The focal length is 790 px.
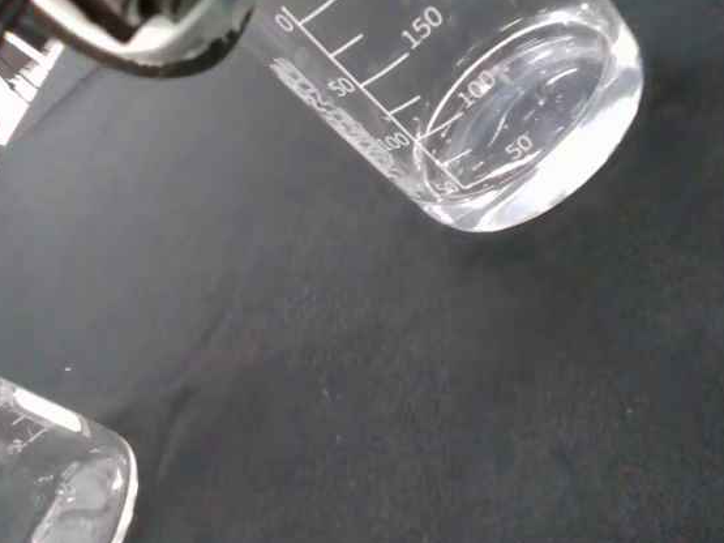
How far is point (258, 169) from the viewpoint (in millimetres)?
305

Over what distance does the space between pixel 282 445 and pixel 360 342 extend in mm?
32

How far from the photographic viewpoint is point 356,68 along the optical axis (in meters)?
0.153

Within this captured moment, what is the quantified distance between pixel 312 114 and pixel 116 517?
0.156 meters

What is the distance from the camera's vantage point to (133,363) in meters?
0.286

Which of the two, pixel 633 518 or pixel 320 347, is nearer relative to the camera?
pixel 633 518

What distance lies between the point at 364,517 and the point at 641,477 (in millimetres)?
61

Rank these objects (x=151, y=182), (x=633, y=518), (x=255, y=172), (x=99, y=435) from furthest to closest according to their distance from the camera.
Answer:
(x=151, y=182)
(x=255, y=172)
(x=99, y=435)
(x=633, y=518)

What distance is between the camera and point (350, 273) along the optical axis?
222mm

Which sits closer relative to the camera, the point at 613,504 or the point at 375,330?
the point at 613,504

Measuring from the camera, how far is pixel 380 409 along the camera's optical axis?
0.182 m

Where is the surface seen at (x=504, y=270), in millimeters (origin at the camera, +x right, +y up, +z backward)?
(32, 0, -179)

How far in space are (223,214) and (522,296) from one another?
161 mm

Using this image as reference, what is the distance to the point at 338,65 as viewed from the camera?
15.3cm

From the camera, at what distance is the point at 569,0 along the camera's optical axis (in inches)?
6.23

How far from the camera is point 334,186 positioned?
0.257 metres

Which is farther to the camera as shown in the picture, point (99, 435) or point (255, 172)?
point (255, 172)

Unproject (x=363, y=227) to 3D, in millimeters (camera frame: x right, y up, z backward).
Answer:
(0, 13, -230)

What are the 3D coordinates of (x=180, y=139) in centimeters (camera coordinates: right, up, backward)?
(-8.8, 6.5, -39.0)

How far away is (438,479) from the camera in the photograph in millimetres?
159

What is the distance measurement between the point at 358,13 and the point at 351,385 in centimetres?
8.9

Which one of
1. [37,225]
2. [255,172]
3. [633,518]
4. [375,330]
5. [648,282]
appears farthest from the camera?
[37,225]

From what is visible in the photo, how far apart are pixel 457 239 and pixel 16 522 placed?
5.31 inches
